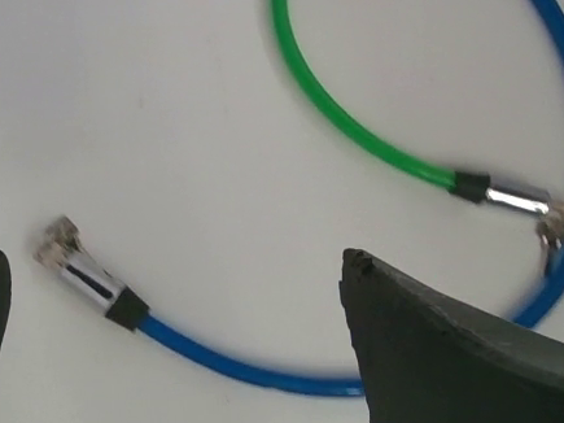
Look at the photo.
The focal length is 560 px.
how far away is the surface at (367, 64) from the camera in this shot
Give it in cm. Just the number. 41.9
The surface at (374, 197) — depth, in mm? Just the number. 398
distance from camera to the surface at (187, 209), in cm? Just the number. 37.9
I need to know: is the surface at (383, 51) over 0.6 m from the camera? nope
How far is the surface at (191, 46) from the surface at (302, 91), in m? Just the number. 0.089
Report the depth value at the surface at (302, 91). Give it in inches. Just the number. 16.1
